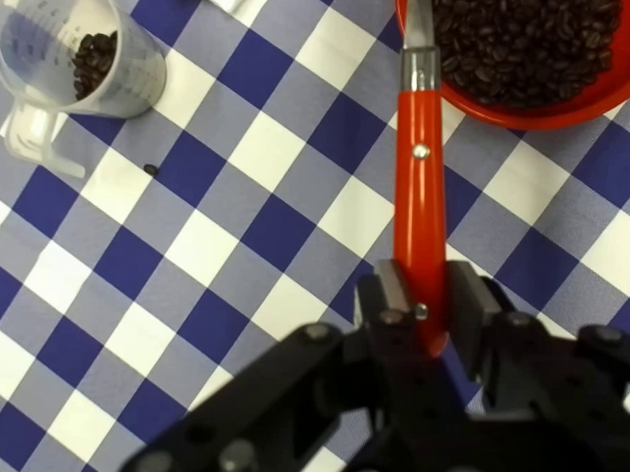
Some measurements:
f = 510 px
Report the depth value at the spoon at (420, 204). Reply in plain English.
Looks like 165 mm.
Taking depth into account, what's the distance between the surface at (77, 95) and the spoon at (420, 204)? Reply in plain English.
My estimate is 303 mm.
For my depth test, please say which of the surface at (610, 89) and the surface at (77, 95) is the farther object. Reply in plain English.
The surface at (77, 95) is the more distant one.
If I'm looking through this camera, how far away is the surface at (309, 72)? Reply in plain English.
That's 365 mm.
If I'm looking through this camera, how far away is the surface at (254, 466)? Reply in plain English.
Approximately 84 mm.
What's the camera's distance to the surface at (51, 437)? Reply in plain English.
I'd estimate 413 mm.
